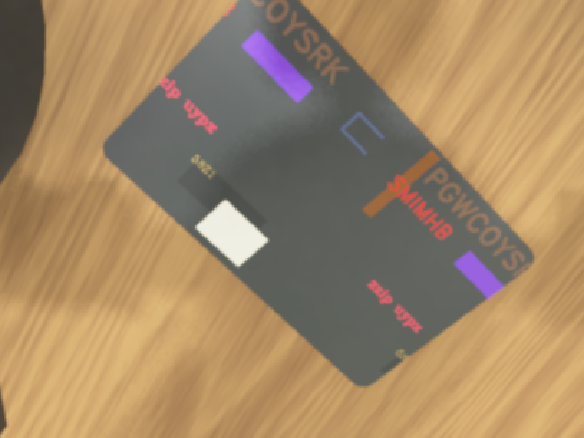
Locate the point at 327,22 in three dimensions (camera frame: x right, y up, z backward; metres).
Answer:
(0.007, 0.040, -0.128)

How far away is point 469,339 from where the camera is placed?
0.154 metres

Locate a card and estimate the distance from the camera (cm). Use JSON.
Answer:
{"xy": [316, 187], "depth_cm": 14.1}

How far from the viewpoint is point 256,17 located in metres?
0.128

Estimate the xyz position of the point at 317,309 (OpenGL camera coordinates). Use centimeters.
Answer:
(0.6, -2.1, -15.3)

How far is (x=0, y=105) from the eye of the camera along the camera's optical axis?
0.122m

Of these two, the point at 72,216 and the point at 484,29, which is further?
the point at 72,216

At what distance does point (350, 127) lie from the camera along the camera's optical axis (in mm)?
135

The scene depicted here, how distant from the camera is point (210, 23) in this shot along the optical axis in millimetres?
130

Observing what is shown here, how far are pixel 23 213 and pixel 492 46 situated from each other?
11.0cm

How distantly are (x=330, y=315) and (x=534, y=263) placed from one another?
0.158 feet

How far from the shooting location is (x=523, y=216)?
0.140m

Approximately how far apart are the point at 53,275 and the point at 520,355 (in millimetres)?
113

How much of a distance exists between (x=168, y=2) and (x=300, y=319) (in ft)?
0.253

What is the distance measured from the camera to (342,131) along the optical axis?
13.5 cm

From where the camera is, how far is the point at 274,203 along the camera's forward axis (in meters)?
0.143
